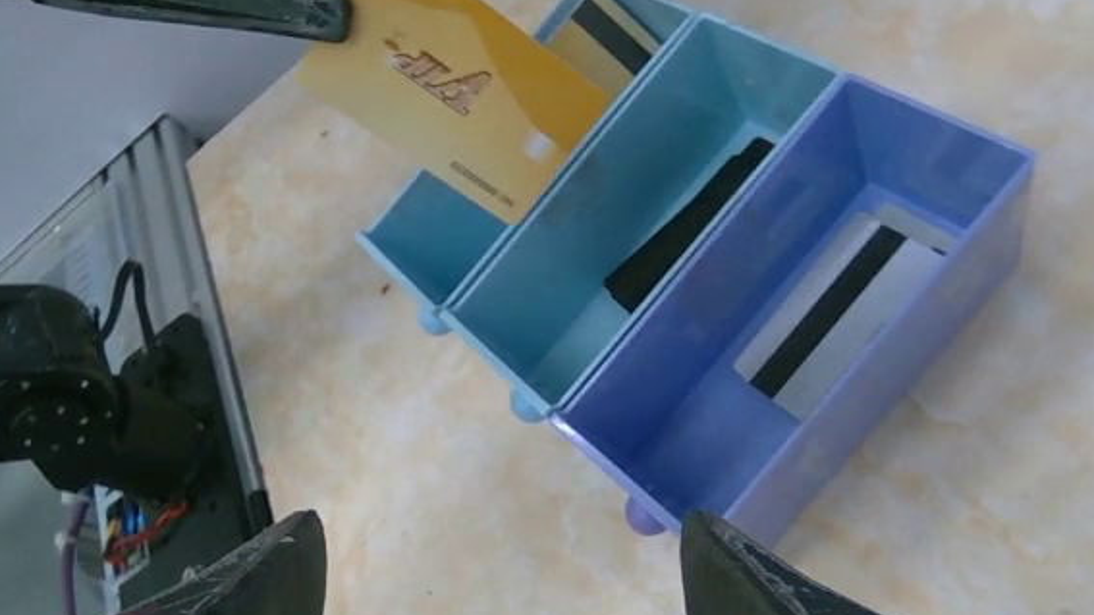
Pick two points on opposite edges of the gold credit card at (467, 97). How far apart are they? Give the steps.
Actual span ≈ 7.8 cm
Endpoints: (353, 14), (560, 166)
Apparent span = √((560 − 353)² + (166 − 14)²) = 257 px
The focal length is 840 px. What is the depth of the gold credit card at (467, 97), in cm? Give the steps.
Distance = focal length × actual span / apparent span = 840 × 7.8 / 257 = 25.5 cm
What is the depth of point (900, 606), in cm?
30.4
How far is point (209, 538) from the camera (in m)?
0.47
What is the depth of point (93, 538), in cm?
53.2
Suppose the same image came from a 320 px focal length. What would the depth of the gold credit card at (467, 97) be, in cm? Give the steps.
Distance = focal length × actual span / apparent span = 320 × 7.8 / 257 = 9.7 cm
